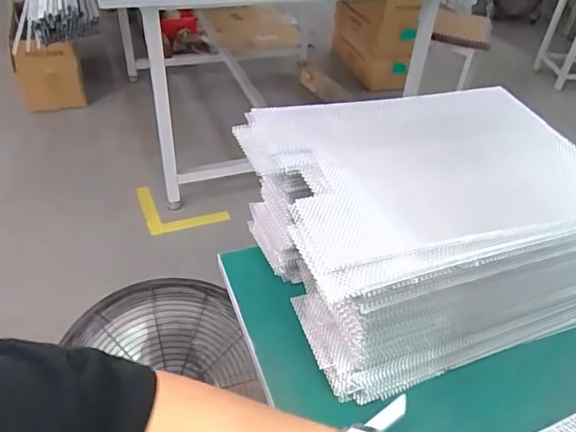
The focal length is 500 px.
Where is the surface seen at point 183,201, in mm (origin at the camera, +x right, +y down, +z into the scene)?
(-366, -51, 1778)

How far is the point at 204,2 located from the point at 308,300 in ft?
3.737

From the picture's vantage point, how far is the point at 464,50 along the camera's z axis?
176.1cm

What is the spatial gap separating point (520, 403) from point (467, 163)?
0.251 m

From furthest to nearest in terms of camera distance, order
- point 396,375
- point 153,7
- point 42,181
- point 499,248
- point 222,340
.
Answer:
point 42,181, point 153,7, point 222,340, point 396,375, point 499,248

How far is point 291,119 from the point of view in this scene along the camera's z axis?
0.542m

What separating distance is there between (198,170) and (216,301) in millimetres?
804

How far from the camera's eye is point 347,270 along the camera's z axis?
38.8 cm

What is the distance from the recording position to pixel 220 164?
1706mm

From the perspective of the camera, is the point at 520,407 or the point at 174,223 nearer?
the point at 520,407

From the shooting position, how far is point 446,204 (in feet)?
1.635

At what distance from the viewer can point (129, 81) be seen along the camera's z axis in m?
2.492

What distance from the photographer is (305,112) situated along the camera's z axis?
553mm

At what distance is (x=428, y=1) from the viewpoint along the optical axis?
160.1 centimetres

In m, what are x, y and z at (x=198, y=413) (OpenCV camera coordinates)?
(-0.062, 0.136, 0.344)

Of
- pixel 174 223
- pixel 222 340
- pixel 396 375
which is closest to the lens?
pixel 396 375

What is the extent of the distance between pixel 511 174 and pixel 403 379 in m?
0.237

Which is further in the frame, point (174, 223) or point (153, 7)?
point (174, 223)

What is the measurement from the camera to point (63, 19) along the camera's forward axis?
4.757 feet

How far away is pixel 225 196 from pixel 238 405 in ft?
4.740

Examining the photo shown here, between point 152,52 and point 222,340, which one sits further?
point 152,52

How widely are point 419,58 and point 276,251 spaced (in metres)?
1.528

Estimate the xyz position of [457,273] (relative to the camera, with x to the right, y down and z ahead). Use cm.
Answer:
(14.0, 4.7, 40.6)
